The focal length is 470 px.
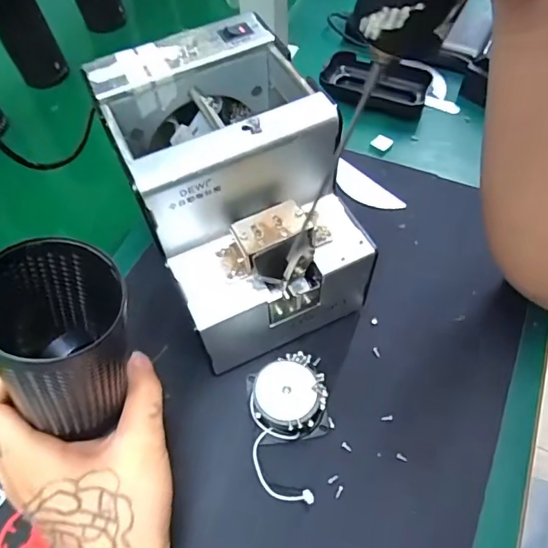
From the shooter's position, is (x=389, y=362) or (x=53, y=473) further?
(x=389, y=362)

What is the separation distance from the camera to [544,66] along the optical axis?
0.188 meters

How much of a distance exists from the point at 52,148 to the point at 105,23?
18.2 centimetres

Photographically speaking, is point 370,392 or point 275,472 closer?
point 275,472

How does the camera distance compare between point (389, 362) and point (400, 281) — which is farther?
point (400, 281)

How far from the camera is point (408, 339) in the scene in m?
0.356

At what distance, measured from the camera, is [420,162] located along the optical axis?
459mm

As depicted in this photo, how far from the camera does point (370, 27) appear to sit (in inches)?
6.28

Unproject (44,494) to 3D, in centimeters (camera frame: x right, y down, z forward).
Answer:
(-10.6, 10.2, 21.2)

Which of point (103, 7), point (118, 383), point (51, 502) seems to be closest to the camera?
point (51, 502)

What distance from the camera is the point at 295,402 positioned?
11.92 inches

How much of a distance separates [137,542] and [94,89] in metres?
0.258

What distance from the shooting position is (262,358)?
0.346 m

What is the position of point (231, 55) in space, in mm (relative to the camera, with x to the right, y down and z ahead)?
(-28, -141, 309)

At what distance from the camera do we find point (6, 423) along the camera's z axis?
219mm

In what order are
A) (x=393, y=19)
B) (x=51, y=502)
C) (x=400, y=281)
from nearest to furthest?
(x=393, y=19)
(x=51, y=502)
(x=400, y=281)

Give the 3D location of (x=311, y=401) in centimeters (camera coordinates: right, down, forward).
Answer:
(2.4, 8.2, 30.3)

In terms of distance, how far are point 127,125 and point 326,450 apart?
25.1 cm

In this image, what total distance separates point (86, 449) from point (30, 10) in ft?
1.671

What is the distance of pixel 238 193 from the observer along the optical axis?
0.987ft

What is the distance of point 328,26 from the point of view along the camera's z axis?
58.8cm

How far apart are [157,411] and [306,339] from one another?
0.453ft

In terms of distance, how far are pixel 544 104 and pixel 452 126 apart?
30.4 cm
